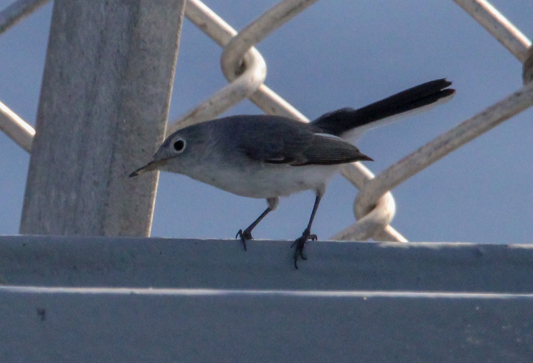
wondering how long the bird at pixel [283, 150] is
about 107 mm
For this image, determine the depth of the bird at pixel [283, 150].
about 334 mm
